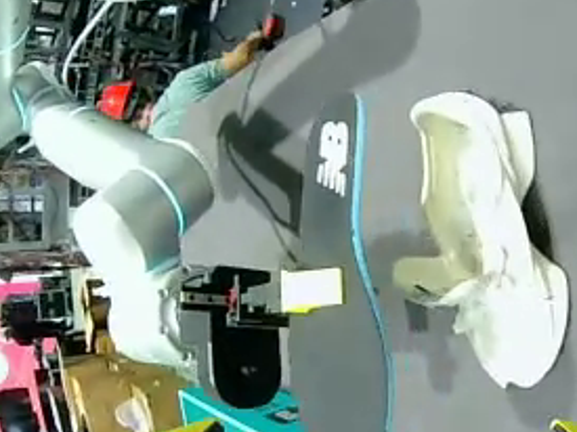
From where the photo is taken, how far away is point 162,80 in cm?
262.1

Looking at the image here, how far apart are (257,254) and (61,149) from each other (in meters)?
0.395

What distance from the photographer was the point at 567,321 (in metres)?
0.356

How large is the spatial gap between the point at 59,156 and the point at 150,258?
9.71 inches

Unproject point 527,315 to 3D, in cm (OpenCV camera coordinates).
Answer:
(20.6, 8.6, 34.0)

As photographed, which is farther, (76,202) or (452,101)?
(76,202)

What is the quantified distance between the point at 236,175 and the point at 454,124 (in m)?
0.550

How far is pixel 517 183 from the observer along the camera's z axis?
1.274 ft

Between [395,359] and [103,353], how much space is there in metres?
3.998

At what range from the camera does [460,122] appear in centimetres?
37.5

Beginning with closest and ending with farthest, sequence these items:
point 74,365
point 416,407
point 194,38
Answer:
point 416,407
point 194,38
point 74,365

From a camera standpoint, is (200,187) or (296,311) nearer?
(296,311)

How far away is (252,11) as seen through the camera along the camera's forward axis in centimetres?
238.1

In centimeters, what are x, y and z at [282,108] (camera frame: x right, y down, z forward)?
(-1.6, -18.4, 75.2)

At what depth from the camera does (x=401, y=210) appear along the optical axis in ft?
1.754

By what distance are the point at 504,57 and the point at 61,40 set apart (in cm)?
268.5

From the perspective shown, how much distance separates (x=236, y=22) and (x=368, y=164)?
227.1 centimetres

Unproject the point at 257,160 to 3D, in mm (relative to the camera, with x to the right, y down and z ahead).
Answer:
(-59, -101, 808)

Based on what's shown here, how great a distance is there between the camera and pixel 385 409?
0.722ft

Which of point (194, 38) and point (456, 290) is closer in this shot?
point (456, 290)

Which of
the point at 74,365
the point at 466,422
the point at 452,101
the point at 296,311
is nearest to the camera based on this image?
the point at 296,311

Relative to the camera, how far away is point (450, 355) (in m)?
0.468

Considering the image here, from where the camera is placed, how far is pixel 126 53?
250.5 centimetres
